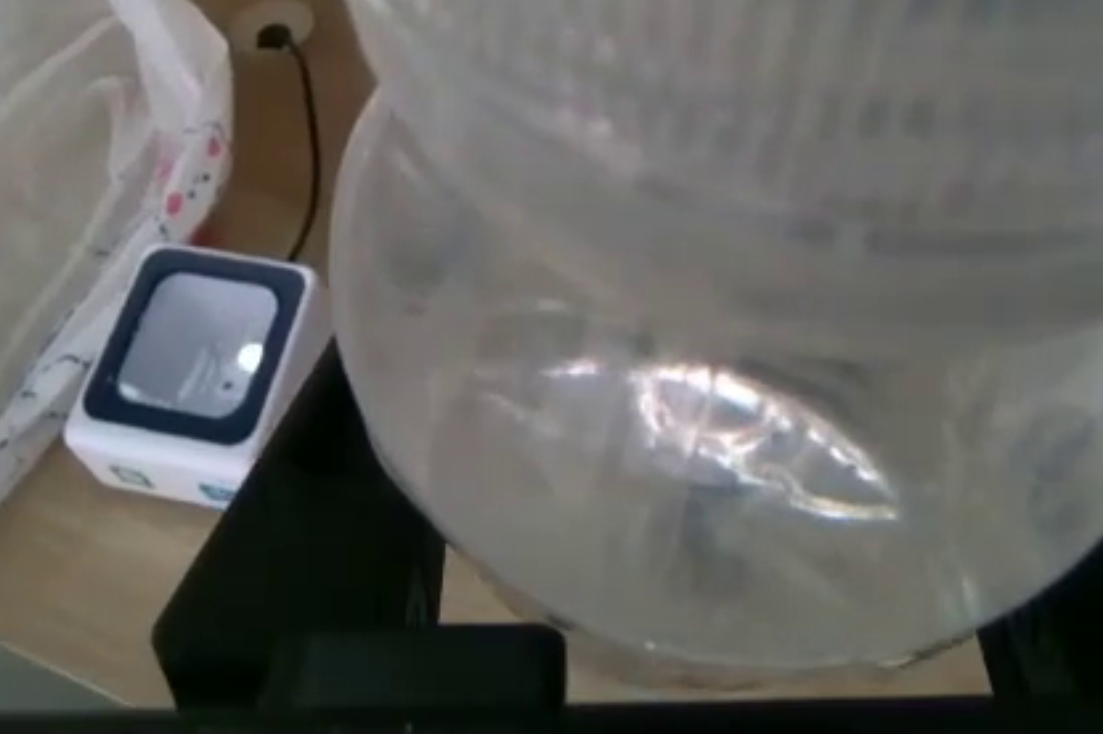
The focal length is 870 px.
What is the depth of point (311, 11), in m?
0.659
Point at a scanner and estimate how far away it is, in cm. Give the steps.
Position in the image: (192, 377)
Edges: (146, 491), (251, 259)
Apparent size = √((251 - 146)² + (491 - 259)²) = 255 px
True size ≈ 12.7 cm
Depth = focal length × true size / apparent size = 870 × 12.7 / 255 = 43.3 cm
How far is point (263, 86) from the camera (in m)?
0.609
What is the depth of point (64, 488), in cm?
45.3
